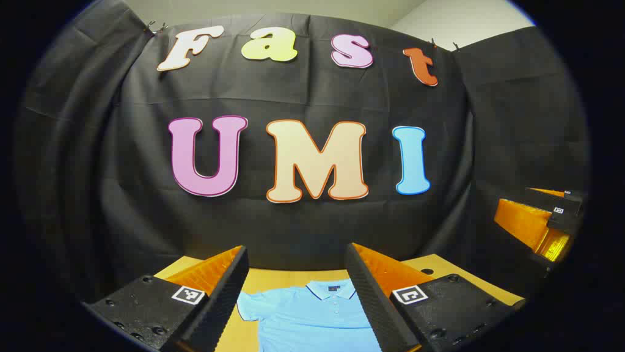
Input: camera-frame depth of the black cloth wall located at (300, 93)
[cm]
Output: Approximately 65.3 cm
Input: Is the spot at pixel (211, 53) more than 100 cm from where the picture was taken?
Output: No
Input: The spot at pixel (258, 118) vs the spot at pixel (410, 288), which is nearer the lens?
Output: The spot at pixel (410, 288)
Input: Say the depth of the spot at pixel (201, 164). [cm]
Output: Approximately 58.4 cm
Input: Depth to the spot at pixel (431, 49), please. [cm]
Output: Approximately 72.1 cm
